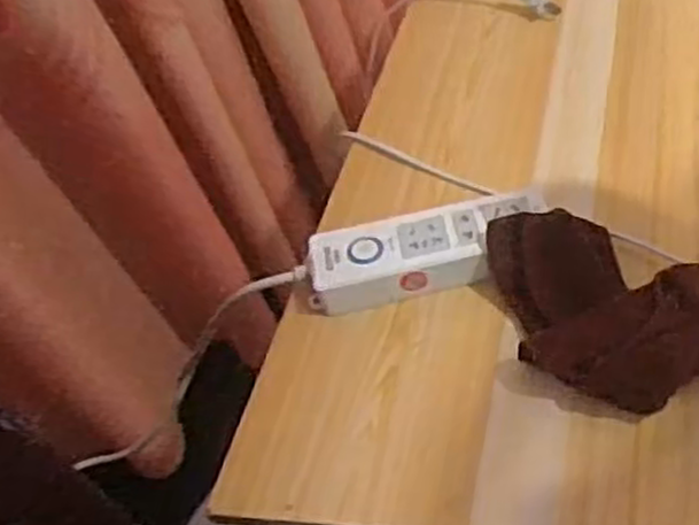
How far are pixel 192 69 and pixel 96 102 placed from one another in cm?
11.9

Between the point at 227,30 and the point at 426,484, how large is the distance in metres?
0.674

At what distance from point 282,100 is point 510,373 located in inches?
26.41

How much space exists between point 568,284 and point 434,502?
0.560 ft

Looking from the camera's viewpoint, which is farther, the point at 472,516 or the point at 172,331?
the point at 172,331

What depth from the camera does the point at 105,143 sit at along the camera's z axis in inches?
39.15

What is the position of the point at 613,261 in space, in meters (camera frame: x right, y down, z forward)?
(0.185, -0.001, 0.579)

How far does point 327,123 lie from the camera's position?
1187 mm

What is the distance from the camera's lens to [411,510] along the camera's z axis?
1.734ft

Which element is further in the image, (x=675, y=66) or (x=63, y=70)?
(x=63, y=70)

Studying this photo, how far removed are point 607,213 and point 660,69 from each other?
0.193 meters

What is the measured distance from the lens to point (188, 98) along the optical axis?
3.409 ft

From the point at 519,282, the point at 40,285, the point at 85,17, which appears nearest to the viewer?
the point at 519,282

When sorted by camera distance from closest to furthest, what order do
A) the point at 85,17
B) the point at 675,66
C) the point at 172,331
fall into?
the point at 675,66 → the point at 85,17 → the point at 172,331

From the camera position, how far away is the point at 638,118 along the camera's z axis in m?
0.701

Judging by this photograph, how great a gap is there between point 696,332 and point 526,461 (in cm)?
13.5

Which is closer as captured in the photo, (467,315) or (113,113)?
(467,315)

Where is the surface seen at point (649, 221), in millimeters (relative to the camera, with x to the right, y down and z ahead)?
(225, -33, 616)

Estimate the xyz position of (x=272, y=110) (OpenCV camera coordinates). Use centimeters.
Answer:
(-8.1, -18.6, 114.3)

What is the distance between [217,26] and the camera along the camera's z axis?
1038mm

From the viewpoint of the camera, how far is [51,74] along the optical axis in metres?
0.909

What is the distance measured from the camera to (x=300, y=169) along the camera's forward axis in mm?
1208

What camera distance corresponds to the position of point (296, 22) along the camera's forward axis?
1089 mm
